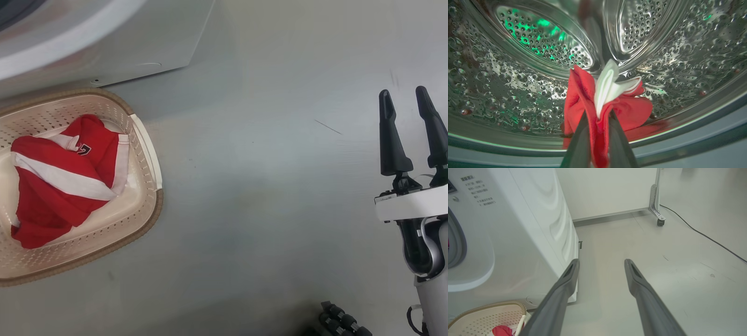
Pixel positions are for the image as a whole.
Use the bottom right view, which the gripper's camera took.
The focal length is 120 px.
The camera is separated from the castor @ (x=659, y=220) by 29.2 inches.
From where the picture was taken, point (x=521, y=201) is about 8.6 inches away.
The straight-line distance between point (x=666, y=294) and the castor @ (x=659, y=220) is 20.5 inches.
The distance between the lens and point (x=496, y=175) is 6.5 inches.
